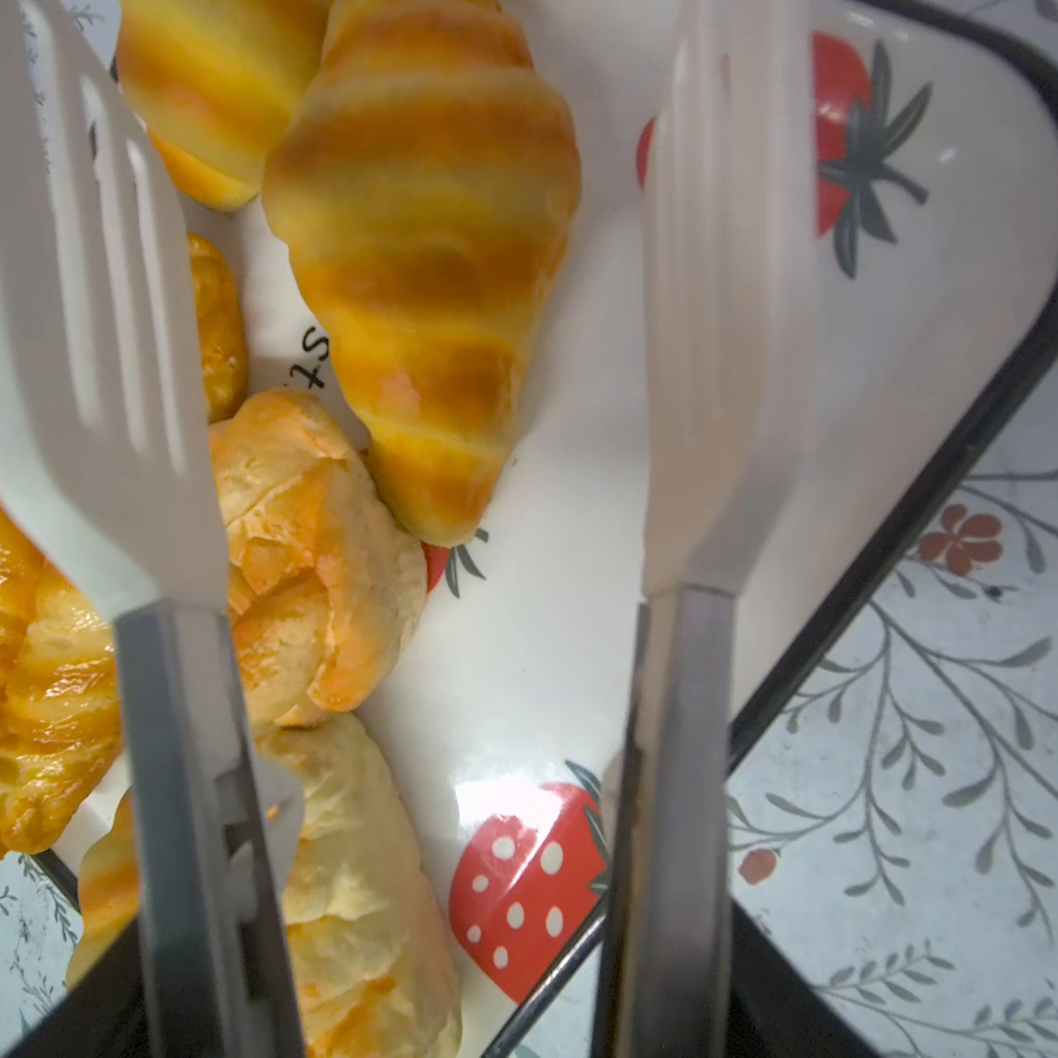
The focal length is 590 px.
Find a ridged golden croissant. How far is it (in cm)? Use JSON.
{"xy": [423, 167], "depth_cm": 13.0}
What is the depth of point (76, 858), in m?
0.24
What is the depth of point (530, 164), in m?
0.13
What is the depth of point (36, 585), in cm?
21.3
